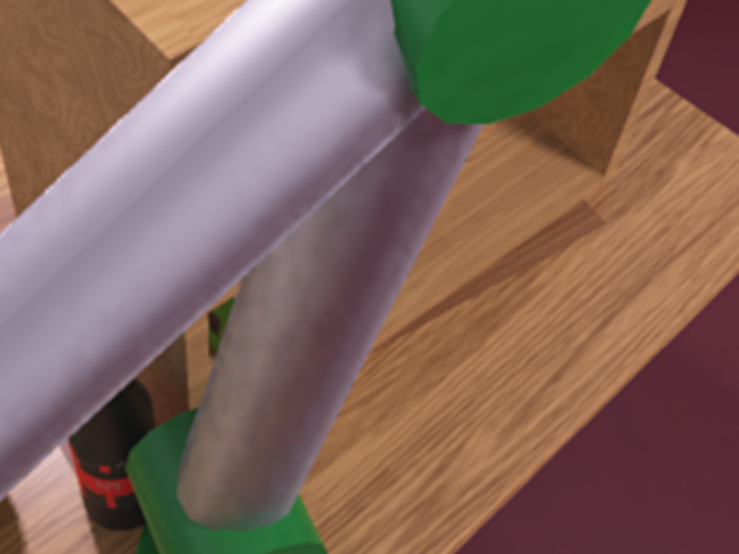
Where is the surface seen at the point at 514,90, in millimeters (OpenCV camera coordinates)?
(54, -69, 477)

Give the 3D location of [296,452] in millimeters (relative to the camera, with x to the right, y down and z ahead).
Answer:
(-40, 97, 705)

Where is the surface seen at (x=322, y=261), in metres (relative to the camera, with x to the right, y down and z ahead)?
(-0.021, -0.007, 0.572)

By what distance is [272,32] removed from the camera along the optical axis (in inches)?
17.57

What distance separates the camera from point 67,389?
0.460 metres

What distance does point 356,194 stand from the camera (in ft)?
1.758

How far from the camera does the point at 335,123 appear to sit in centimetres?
45.0

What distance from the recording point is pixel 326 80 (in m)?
0.443

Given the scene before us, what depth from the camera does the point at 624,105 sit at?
1.071 meters

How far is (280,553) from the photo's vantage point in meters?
0.776

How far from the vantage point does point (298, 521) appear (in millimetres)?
791

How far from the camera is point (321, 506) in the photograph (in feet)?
3.185
